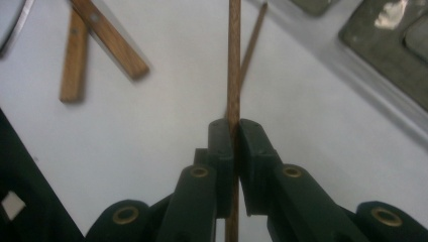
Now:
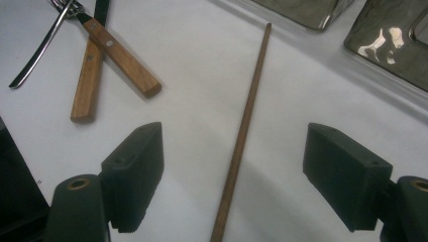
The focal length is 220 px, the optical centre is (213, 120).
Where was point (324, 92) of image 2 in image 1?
[309, 86]
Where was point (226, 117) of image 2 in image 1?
[211, 106]
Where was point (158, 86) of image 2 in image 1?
[146, 69]
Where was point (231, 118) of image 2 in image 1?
[216, 107]
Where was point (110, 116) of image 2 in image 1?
[99, 97]
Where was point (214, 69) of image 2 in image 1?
[203, 52]
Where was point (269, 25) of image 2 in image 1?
[264, 5]
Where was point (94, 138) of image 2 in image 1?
[84, 119]
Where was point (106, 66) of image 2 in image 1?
[92, 40]
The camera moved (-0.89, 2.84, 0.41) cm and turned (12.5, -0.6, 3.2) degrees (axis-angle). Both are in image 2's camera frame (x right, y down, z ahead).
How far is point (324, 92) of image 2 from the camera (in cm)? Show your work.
Same point in image 1: (309, 86)
Lens distortion: small
Corrected for the turn = (309, 86) rotated by (-12.5, 0.6, -3.2) degrees = (310, 129)
Parallax in y = 129 − 92 = 37 px
Pixels from centre = 129 − 120 = 9 px
Depth = (focal length × move down − pixels from centre × move ahead) / parallax = (220 × 2.84 − 9 × 0.41) / 37 = (624.8 − 3.69) / 37 = 621.11 / 37 = 16.8 cm
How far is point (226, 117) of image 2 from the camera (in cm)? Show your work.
Same point in image 1: (211, 106)
Lens distortion: small
Corrected for the turn = (211, 106) rotated by (-12.5, 0.6, -3.2) degrees = (214, 154)
Parallax in y = 154 − 117 = 37 px
Pixels from centre = 154 − 120 = 34 px
Depth = (focal length × move down − pixels from centre × move ahead) / parallax = (220 × 2.84 − 34 × 0.41) / 37 = (624.8 − 13.94) / 37 = 610.86 / 37 = 16.5 cm
